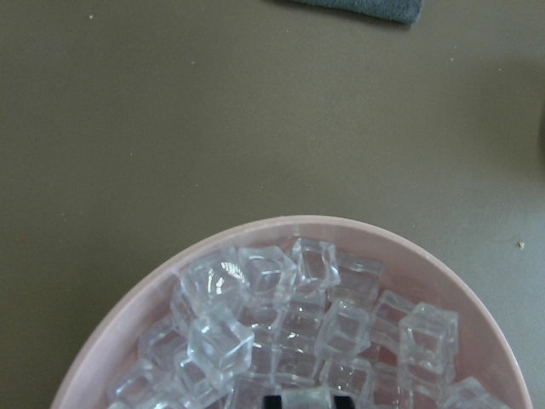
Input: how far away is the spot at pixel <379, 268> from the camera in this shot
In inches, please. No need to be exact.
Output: 8 in
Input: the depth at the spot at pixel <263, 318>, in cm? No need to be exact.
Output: 19 cm
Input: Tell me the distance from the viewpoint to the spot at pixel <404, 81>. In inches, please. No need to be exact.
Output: 12 in
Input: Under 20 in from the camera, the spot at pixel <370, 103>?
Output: yes
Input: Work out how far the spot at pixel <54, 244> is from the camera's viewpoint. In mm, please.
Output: 232 mm
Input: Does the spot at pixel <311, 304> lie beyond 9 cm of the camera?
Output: yes
